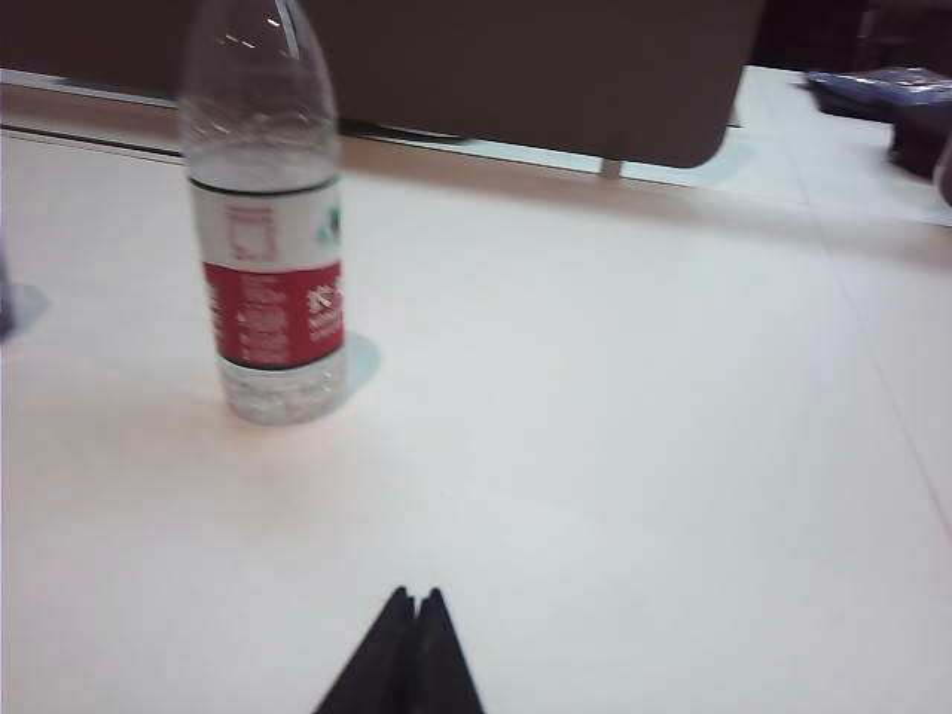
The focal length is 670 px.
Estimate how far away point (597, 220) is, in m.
0.609
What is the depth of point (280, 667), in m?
0.243
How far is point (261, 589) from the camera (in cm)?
26.9
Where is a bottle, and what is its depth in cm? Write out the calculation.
Position in the image: (256, 100)
Edges: (195, 217), (338, 202)
Size in pixels = √((338 − 195)² + (217 − 202)²) = 144 px
Real size ≈ 6.2 cm
Depth = focal length × real size ÷ size in pixels = 670 × 6.2 ÷ 144 = 28.8 cm
